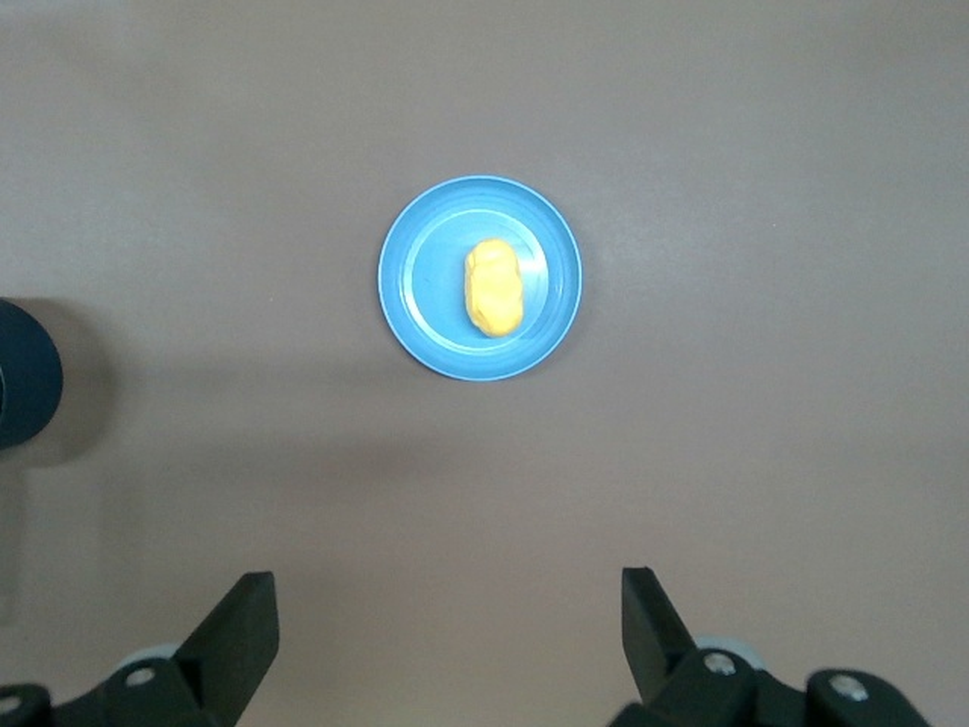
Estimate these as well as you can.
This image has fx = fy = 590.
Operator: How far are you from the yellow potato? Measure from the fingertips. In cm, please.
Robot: 39.8 cm
